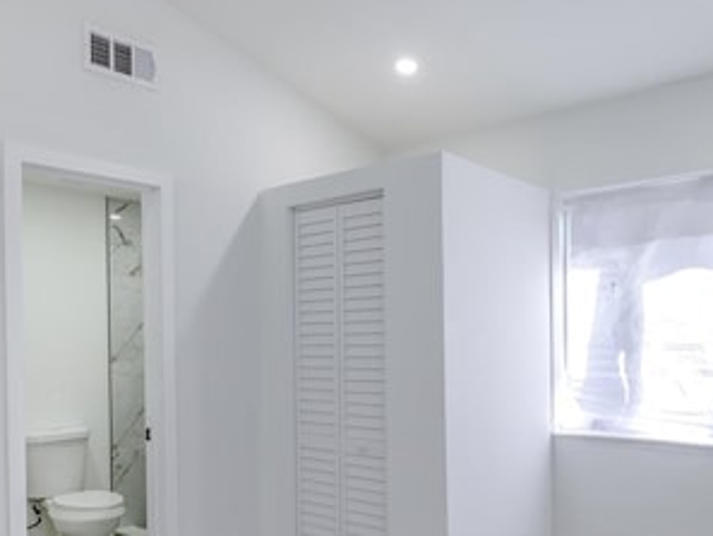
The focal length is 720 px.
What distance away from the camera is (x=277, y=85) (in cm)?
400

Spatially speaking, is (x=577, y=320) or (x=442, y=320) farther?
(x=577, y=320)

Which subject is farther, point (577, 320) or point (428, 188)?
point (577, 320)

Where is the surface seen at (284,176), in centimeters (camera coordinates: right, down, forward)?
(-39, -48, 399)

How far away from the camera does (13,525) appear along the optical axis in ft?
8.65

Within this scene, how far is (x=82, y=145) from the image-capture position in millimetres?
3075

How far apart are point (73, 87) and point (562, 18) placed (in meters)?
2.05

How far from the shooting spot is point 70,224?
15.5ft

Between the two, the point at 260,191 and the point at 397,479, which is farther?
the point at 260,191

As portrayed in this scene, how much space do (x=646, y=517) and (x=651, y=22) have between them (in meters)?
2.23

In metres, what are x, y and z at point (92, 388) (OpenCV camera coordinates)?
(-1.76, 0.81, 4.71)

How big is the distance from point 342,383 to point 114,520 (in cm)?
166

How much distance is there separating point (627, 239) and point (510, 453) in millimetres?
1222

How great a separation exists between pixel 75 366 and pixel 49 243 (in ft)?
2.62

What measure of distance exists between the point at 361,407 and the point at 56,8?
2.11 meters

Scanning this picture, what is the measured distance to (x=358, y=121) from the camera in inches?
171

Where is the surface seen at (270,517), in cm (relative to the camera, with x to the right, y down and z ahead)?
(-45, 129, 358)

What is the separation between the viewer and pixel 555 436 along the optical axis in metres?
3.72

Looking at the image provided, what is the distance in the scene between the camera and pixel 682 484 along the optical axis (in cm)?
329

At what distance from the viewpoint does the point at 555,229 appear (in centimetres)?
387

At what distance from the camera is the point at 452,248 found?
3.11m
